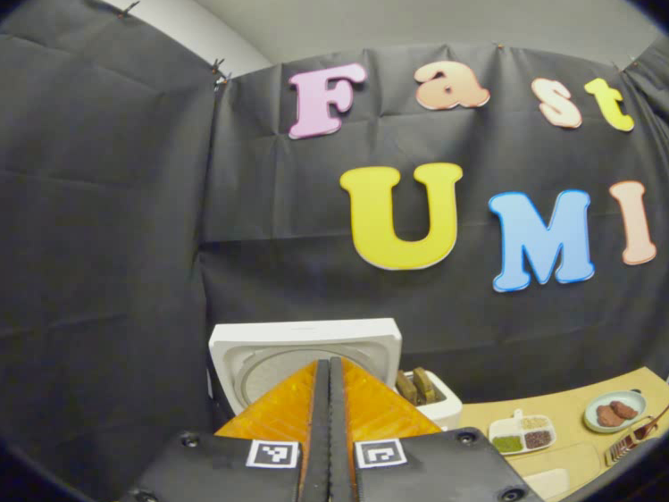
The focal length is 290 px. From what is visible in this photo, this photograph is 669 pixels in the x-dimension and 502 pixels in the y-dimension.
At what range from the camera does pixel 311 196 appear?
88.8 cm

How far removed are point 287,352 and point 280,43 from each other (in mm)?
3102

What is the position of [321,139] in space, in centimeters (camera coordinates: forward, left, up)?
(89.8, 4.4, 42.7)

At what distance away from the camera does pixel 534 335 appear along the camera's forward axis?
687 millimetres

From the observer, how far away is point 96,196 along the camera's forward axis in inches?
22.35

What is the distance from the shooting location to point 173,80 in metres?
0.790

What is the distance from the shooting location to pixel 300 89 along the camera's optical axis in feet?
3.074

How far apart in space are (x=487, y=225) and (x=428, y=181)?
0.227 m

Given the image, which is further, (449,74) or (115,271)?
(449,74)

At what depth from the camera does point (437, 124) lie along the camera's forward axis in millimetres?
785

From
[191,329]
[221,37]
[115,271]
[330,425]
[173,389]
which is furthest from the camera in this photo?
[221,37]

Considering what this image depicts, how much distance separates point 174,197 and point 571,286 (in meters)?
1.349

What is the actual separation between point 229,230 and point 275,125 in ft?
1.551

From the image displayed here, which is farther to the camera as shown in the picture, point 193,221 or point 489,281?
point 193,221

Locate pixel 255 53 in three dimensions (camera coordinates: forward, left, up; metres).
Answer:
(2.200, 0.812, 2.320)

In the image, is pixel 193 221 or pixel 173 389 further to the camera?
pixel 193 221

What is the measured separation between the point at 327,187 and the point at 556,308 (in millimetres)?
861

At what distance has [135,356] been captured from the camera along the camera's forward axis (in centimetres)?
64.0

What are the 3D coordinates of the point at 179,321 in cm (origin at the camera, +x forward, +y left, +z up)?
(83.3, 52.0, -27.5)

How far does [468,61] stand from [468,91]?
7.36 inches

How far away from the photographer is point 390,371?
0.368 metres

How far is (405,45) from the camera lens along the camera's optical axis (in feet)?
2.753

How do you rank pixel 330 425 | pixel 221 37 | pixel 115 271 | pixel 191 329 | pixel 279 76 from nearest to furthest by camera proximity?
pixel 330 425, pixel 115 271, pixel 191 329, pixel 279 76, pixel 221 37
